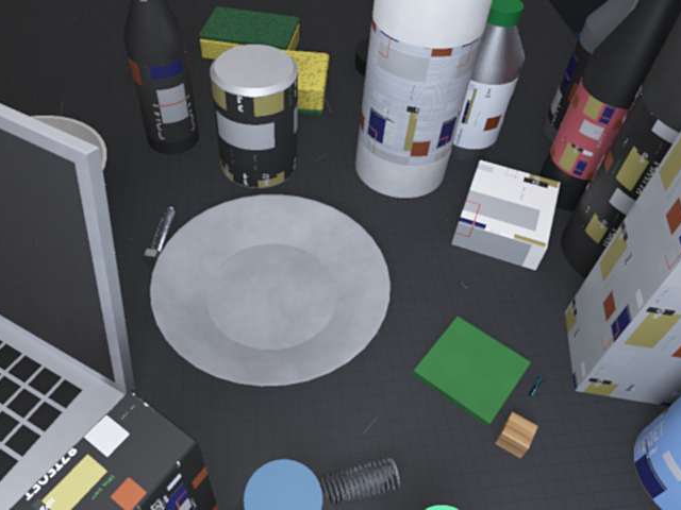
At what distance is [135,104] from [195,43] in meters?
0.135

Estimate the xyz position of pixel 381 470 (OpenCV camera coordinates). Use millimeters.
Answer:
(25, 134, 369)

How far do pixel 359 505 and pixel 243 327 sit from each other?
0.504 feet

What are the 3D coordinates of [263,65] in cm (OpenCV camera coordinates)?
(-6.5, -15.9, 49.1)

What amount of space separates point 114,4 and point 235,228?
445 mm

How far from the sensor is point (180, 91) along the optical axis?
530 millimetres

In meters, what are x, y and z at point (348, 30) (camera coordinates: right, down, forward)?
(0.009, -0.285, 0.746)

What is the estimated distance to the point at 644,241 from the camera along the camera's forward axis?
0.368 metres

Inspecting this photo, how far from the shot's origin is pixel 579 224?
1.632 feet

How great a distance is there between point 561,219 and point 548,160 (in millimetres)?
55

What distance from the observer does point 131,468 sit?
0.213 metres

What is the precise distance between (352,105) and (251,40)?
139 mm

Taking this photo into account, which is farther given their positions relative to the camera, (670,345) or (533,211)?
(533,211)

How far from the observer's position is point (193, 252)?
479 mm

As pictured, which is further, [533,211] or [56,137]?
[533,211]

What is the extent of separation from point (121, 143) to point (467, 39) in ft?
1.136

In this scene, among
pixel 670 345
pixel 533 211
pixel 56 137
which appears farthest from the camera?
pixel 533 211

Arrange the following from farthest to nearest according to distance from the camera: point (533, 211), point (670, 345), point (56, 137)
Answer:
point (533, 211) > point (670, 345) > point (56, 137)

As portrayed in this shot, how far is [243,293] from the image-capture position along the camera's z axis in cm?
46.9

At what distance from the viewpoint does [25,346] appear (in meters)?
0.415

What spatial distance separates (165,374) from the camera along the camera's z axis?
1.388 ft

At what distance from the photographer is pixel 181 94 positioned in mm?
532
